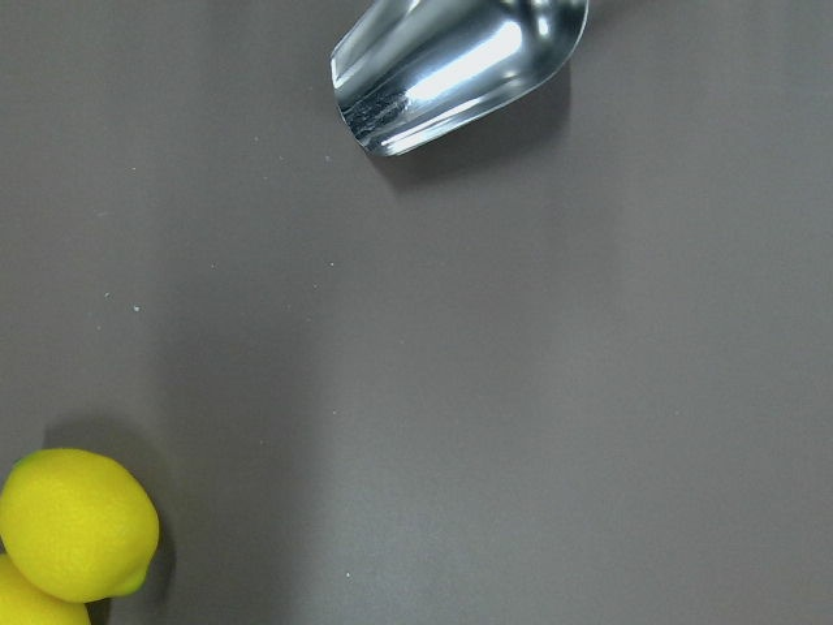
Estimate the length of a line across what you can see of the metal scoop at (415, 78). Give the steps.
True size ~ 12.0 cm
Edges: (331, 78), (551, 78)
Size in the image = 551 - 331 = 220 px
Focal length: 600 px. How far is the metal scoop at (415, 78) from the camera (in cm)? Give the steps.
Distance = focal length * true size / size in the image = 600 * 12.0 / 220 = 32.7 cm
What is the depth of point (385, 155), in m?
0.350
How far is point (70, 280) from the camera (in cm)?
35.4
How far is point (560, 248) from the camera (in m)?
0.348
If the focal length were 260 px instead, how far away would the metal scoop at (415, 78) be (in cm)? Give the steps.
Distance = focal length * true size / size in the image = 260 * 12.0 / 220 = 14.2 cm
